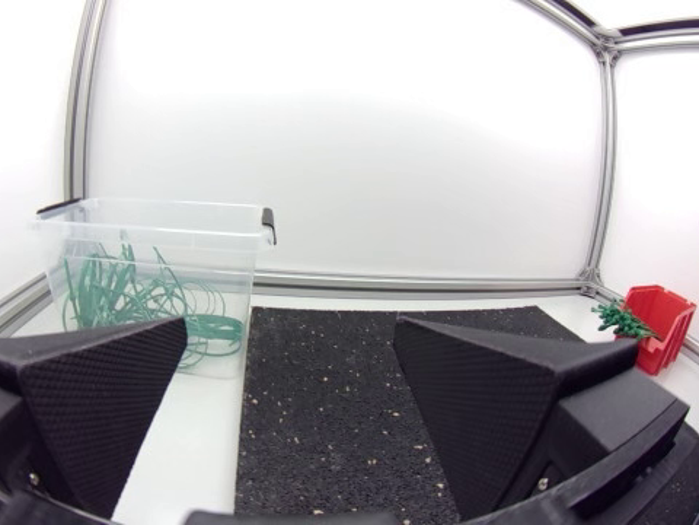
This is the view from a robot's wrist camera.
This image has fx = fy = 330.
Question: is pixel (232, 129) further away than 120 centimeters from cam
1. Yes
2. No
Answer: 2

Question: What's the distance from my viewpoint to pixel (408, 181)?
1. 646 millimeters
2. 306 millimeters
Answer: 1

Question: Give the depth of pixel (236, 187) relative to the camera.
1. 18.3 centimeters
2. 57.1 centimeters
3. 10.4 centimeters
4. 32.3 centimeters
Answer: 2

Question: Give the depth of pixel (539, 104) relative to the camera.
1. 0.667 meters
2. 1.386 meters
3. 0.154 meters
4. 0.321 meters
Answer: 1

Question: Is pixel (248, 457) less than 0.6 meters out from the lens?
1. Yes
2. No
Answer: 1

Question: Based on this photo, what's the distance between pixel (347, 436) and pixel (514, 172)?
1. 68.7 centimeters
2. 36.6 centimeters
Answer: 1

